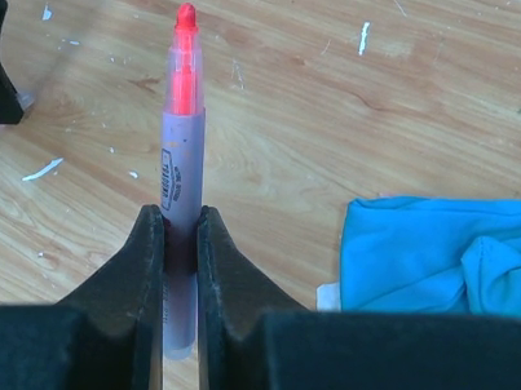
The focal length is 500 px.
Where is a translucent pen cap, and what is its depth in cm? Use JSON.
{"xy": [184, 84], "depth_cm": 11.9}
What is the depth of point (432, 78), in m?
0.330
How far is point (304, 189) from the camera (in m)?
0.326
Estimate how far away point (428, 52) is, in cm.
33.6
